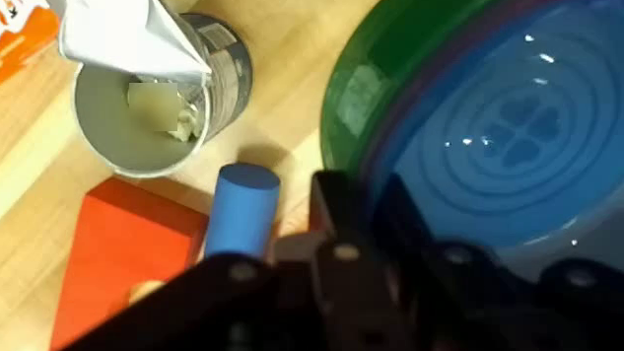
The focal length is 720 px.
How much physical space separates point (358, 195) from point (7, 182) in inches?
16.11

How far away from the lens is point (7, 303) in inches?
20.82

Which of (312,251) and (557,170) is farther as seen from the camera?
(557,170)

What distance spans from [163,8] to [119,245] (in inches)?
7.11

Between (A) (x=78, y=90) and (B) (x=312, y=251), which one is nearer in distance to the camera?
(B) (x=312, y=251)

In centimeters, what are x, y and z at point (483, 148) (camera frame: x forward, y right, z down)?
(21.9, 5.0, -0.8)

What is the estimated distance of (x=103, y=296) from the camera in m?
0.462

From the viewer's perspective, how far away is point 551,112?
8.47 inches

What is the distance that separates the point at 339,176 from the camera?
0.537ft

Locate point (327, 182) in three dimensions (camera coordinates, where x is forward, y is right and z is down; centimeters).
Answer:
(16.2, 0.3, 0.2)

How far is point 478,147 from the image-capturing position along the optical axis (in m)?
0.218

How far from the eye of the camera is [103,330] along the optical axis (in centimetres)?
10.2

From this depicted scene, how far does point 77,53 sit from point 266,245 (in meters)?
0.163

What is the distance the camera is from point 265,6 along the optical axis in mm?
423

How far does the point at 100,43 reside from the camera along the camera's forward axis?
0.336 m

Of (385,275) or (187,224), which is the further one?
(187,224)

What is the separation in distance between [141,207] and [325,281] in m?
0.349

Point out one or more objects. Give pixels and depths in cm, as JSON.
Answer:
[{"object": "blue bowl", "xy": [617, 123], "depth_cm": 21.9}]
